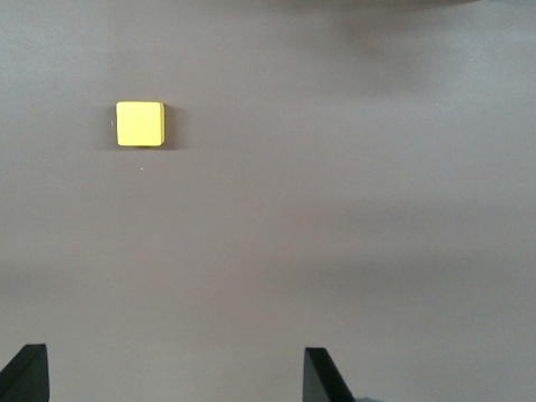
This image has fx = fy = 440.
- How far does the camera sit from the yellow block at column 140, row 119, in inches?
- 19.6 inches
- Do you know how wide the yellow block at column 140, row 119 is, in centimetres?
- 5.3 centimetres
